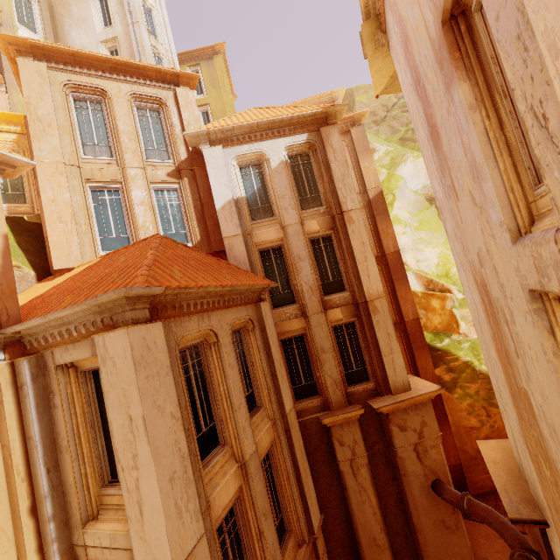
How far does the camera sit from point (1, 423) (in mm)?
5414

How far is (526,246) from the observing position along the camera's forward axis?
3.34 meters

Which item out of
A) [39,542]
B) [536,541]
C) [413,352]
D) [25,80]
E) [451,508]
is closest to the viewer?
[39,542]

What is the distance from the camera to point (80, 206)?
33.3 ft

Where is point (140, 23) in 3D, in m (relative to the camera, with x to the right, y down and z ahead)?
(-8.84, -16.27, 17.73)

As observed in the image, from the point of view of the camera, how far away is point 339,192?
1186cm

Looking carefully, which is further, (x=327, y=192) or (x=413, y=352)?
(x=413, y=352)

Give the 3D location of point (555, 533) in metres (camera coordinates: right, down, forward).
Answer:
(5.79, 5.33, 5.89)

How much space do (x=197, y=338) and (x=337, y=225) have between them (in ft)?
25.7

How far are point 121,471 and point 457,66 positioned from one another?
8090 mm

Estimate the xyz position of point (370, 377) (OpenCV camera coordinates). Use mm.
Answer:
(3765, 4056, 11641)

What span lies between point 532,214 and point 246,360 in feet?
26.0

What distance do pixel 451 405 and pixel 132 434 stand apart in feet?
55.6

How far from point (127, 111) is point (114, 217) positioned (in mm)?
4582

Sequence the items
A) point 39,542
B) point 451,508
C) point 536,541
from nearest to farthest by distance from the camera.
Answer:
point 39,542, point 536,541, point 451,508

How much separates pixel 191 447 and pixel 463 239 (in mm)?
7423

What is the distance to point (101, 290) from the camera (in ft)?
18.2

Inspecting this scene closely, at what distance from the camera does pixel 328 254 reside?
40.1ft

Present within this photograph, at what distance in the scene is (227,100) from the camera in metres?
24.4

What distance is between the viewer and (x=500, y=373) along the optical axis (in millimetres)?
6621

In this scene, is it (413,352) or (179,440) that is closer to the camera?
(179,440)

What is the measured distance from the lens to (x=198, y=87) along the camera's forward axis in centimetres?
2512

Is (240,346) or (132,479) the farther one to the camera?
(240,346)
